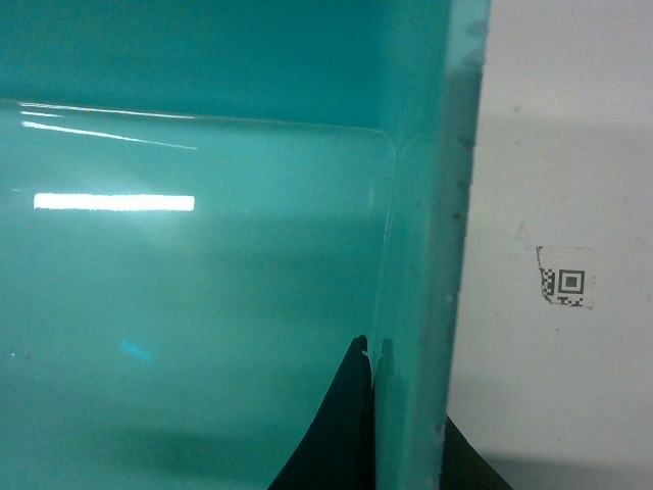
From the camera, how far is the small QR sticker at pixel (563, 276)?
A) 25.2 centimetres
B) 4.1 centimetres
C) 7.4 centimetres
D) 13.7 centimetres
D) 13.7 centimetres
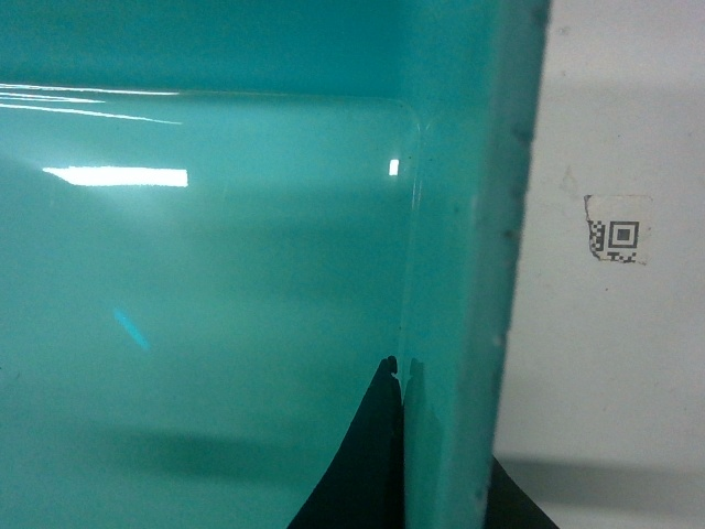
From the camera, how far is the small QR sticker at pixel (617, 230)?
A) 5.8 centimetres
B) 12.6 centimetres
B) 12.6 centimetres
